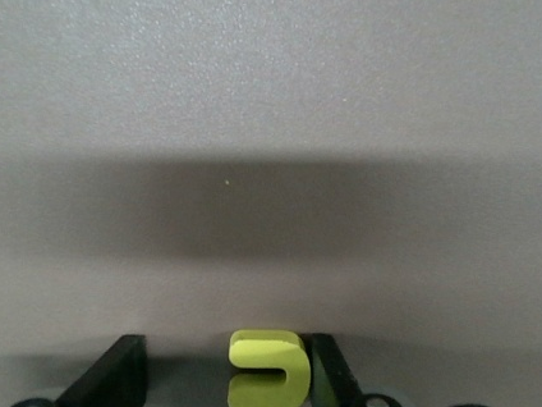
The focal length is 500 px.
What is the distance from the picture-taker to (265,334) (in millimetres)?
150

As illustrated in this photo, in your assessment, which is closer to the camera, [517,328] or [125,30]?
[125,30]

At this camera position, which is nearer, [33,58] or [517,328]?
[33,58]

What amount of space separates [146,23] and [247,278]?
0.079 metres

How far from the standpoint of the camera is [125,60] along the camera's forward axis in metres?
0.135

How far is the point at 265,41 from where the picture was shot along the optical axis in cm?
13.6

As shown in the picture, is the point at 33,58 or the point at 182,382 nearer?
the point at 33,58

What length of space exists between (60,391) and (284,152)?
0.099 m

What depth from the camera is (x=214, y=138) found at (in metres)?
0.141

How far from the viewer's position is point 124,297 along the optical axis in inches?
5.84

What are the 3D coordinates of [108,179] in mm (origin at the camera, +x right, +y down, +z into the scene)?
(-47, -7, 141)

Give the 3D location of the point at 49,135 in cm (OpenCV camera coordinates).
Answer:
(-6.3, -1.9, 13.7)

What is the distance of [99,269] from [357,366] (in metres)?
0.084

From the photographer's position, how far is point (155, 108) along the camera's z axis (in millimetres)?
138

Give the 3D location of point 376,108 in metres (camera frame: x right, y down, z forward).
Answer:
(0.030, -0.027, 0.142)

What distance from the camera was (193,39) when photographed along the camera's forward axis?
13.5 cm

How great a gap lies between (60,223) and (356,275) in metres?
0.088

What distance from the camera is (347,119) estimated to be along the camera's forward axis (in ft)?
0.466

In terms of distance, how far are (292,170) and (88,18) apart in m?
0.071

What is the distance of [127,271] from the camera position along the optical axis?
0.147 meters

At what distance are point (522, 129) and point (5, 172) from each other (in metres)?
0.150
